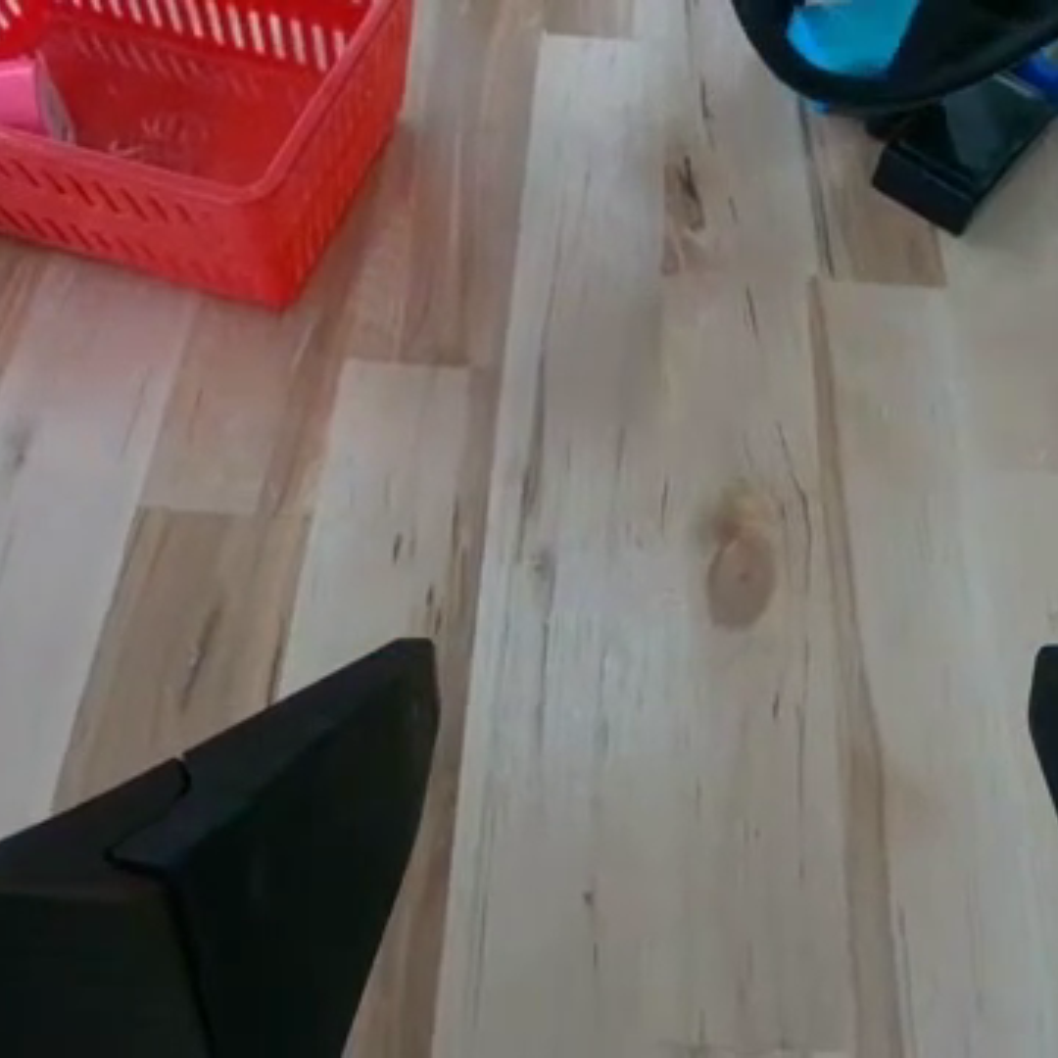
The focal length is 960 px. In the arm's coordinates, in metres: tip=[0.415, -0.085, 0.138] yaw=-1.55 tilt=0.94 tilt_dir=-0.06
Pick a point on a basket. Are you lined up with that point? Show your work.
Basket: at (233, 98)
Going straight down, the gripper lands at: (635, 920)
Offset right in the picture ≈ -0.134 m
Offset up in the picture ≈ 0.238 m
Picture right, in the arm's axes = (cos(yaw), sin(yaw)) = (cos(-1.55), sin(-1.55)) = (0.021, -1.000)
Picture up, in the arm's axes = (-sin(yaw), cos(yaw)) = (1.000, 0.021)
Move = offset right · picture right + offset up · picture up = -0.134 · (0.021, -1.000) + 0.238 · (1.000, 0.021) = (0.235, 0.139) m
Target = tip + move = (0.415, -0.085) + (0.235, 0.139) = (0.650, 0.054) m
Distance to move = √(0.235² + 0.139²) = 0.273 m
Lined up (within 0.02 m)? 0.273 ≥ 0.02, so no
